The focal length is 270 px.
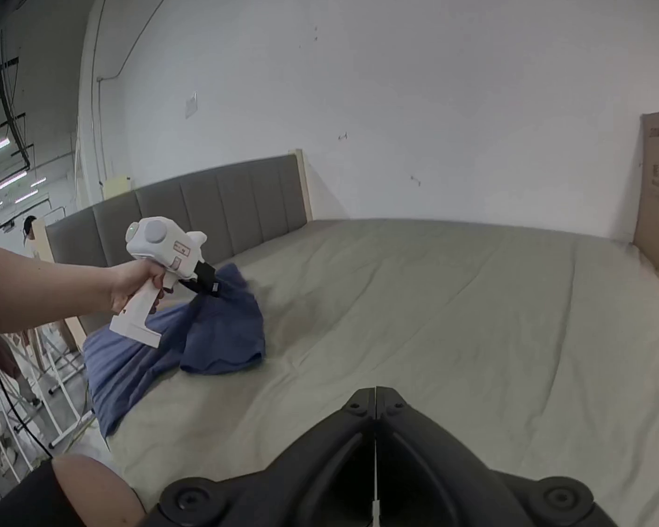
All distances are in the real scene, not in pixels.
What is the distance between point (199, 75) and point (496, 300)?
2295 millimetres

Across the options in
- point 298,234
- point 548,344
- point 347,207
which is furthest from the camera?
point 347,207

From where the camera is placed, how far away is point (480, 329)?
1.198ft

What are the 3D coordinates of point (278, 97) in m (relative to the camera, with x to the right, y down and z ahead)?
(-0.309, -0.897, 1.273)

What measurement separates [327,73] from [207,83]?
3.529ft

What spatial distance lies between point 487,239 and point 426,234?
0.685 ft

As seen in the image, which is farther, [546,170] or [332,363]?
[546,170]

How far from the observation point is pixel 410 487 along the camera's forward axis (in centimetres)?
5.8

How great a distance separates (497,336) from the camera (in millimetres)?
339

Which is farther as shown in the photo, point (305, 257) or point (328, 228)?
point (328, 228)

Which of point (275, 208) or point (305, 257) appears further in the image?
point (275, 208)

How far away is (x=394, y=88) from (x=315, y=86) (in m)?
0.417

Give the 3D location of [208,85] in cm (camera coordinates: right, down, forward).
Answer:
(-91.8, -127.3, 154.1)

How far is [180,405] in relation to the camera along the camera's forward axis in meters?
0.332

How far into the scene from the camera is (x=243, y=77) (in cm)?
134.6

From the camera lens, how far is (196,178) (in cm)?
88.7

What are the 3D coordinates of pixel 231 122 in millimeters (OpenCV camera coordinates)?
(-664, -913, 1537)

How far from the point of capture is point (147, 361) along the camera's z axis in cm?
41.3

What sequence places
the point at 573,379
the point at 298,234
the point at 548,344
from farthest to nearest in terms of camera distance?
1. the point at 298,234
2. the point at 548,344
3. the point at 573,379

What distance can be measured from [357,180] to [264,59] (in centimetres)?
93.8

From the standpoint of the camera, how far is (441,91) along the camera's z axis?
828 millimetres

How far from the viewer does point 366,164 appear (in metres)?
1.143

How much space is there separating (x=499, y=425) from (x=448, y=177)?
94.8cm
